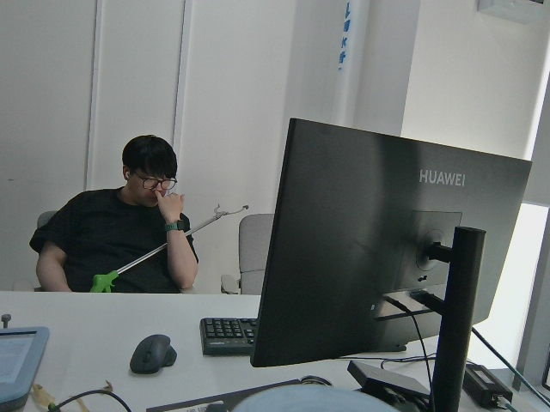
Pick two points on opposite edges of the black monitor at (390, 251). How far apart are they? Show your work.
Real size: about 31.5 cm
Opposite edges: (374, 350), (410, 139)
Apparent size = sqrt((410 - 374)^2 + (350 - 139)^2) = 214 px
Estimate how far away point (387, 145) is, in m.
0.519
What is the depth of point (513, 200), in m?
0.699
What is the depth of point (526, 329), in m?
2.156
